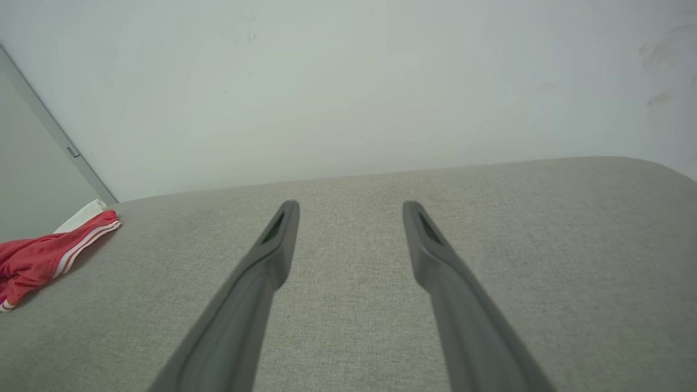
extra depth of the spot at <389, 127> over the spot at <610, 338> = 39.2 centimetres.
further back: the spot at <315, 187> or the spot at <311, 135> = The spot at <311, 135>.
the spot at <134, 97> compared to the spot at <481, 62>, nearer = The spot at <481, 62>.
